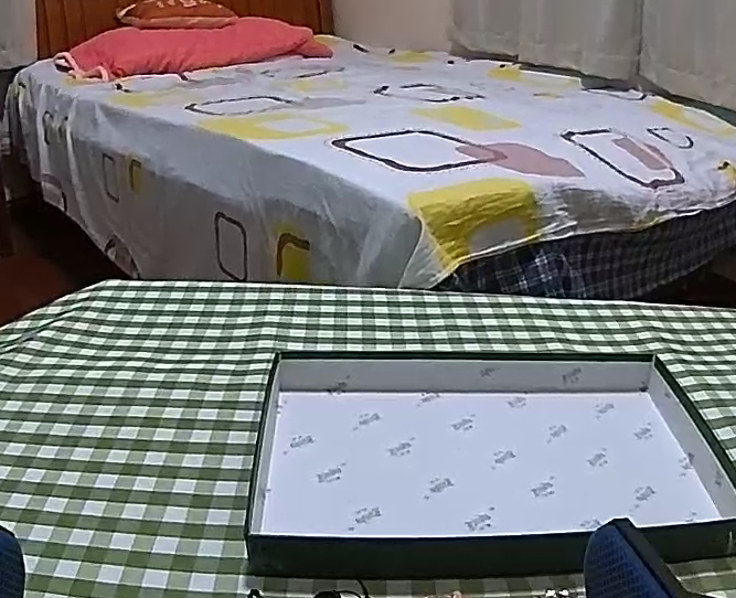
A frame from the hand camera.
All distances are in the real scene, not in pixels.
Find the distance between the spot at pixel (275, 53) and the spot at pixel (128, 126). The direct distance between the spot at pixel (275, 53) and the spot at pixel (128, 126) works out to 1.07m.
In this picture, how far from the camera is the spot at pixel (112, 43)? Measured from the camera, the spot at pixel (112, 43) is 2.14m away.
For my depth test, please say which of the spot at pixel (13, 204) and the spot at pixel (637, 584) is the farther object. When the spot at pixel (13, 204) and the spot at pixel (637, 584) are compared by camera distance, the farther is the spot at pixel (13, 204).
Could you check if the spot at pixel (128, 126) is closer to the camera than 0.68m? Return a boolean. false
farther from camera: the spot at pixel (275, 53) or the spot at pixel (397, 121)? Between the spot at pixel (275, 53) and the spot at pixel (397, 121), the object deeper in the scene is the spot at pixel (275, 53).
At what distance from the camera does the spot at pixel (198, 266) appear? The z-distance from the camera to the spot at pixel (198, 266) is 1.23m.
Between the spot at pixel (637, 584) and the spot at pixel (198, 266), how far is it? The distance from the spot at pixel (198, 266) to the spot at pixel (637, 584) is 1.19m.
